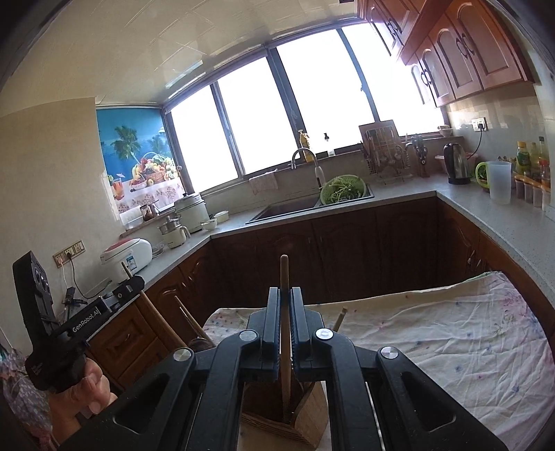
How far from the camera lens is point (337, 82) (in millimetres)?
1393

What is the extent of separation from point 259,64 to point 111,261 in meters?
1.994

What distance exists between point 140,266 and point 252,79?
71.78 inches

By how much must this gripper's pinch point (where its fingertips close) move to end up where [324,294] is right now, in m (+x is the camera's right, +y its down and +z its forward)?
(0.272, 0.332, 1.212)

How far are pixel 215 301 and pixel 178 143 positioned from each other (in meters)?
1.778

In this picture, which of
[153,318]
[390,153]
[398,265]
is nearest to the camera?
[153,318]

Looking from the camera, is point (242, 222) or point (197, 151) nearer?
point (242, 222)

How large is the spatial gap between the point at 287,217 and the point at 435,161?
1.145 m

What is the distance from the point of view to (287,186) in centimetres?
168.3

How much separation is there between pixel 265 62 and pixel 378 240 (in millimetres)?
1808

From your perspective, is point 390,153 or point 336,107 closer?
point 390,153

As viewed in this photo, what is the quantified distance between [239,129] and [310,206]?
1086 mm

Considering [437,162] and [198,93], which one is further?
[198,93]

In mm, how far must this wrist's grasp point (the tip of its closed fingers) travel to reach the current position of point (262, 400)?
168

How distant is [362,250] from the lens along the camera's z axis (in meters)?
1.140

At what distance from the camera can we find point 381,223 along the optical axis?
3.439 ft

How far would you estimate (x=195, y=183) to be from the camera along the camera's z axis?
2.185m

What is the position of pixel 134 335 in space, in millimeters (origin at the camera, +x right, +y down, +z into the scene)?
(-712, 471, 771)

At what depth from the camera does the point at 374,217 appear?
41.22 inches

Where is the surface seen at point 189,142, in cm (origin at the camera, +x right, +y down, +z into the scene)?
(-101.3, -104.6, 200.7)

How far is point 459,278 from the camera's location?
711mm

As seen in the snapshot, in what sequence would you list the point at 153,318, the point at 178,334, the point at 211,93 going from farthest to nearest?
the point at 211,93, the point at 178,334, the point at 153,318

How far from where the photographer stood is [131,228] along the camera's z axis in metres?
1.354

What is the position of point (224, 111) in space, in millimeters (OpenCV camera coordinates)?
(-559, -1240, 1773)

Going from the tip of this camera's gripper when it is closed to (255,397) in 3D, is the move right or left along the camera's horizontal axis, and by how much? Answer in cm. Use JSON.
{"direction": "left", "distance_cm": 3.2}

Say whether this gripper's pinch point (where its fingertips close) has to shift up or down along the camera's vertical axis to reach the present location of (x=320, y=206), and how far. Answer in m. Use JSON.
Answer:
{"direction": "up", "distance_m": 0.224}

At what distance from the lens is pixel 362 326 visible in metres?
0.389
